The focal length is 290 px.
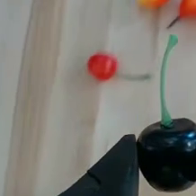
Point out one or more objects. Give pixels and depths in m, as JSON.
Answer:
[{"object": "dark cherry", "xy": [172, 155], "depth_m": 0.092}]

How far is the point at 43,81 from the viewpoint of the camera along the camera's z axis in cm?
27.9

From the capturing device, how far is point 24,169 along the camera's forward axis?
0.878ft

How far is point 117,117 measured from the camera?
26.1cm

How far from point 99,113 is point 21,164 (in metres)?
0.080

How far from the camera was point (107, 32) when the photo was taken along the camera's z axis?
276 mm

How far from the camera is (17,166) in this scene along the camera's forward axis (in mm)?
269

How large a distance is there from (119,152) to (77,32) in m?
0.208

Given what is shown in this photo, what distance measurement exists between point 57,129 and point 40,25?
9.9cm

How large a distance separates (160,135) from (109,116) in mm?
168

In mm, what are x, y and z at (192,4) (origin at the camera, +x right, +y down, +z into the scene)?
(81, -81, 246)

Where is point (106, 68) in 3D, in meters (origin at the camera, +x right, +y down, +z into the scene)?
(0.008, -0.025, 0.251)

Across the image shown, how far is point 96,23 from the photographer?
0.917 feet

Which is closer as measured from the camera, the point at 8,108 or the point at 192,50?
the point at 192,50

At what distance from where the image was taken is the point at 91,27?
280 millimetres

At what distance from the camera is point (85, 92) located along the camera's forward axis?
0.886 feet

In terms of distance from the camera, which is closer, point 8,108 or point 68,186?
point 68,186
